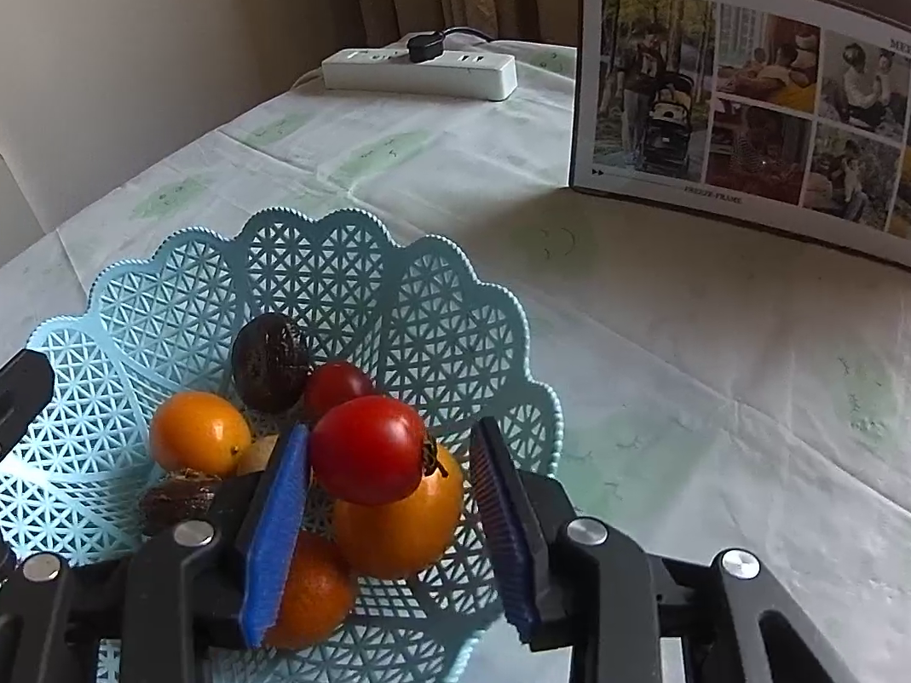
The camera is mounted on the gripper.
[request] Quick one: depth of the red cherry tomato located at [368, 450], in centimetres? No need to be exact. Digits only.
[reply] 11
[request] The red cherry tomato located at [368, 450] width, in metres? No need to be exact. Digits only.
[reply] 0.03
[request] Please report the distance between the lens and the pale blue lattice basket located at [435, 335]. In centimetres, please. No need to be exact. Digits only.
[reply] 20
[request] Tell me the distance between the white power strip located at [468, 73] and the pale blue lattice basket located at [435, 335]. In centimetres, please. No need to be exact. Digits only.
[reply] 30
